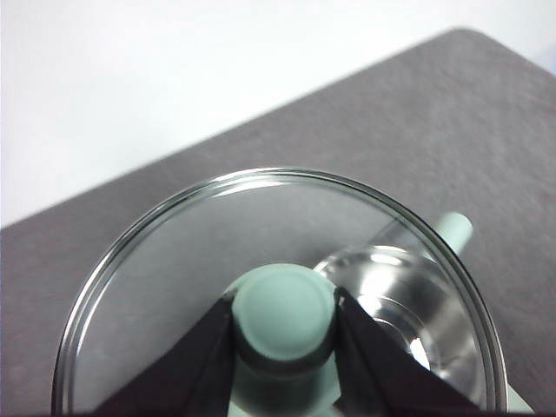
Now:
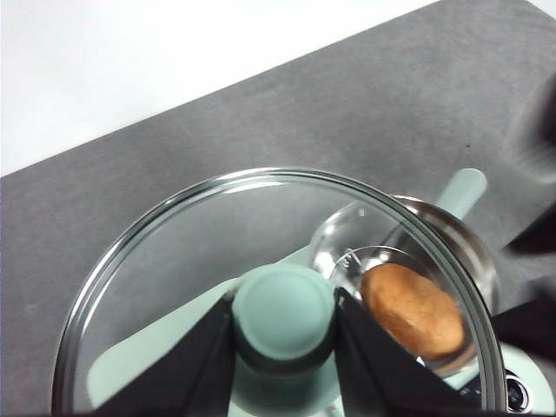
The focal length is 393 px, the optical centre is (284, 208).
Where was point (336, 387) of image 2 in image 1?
moved
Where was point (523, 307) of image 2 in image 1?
moved
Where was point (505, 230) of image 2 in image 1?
[496, 271]
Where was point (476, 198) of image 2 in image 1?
[464, 244]
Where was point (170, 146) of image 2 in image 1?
[156, 198]
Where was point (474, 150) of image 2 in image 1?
[459, 191]
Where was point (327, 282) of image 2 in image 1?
moved
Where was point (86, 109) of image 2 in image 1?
[70, 165]
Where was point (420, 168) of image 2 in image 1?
hidden
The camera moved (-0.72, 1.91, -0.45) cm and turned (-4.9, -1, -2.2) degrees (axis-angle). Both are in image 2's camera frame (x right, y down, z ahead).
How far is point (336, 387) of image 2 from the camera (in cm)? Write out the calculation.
Match in image 1: it moved, so can't triangulate
Estimated depth ≈ 11.5 cm
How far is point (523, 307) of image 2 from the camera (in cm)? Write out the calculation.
Match in image 1: it moved, so can't triangulate
Estimated depth ≈ 22.2 cm
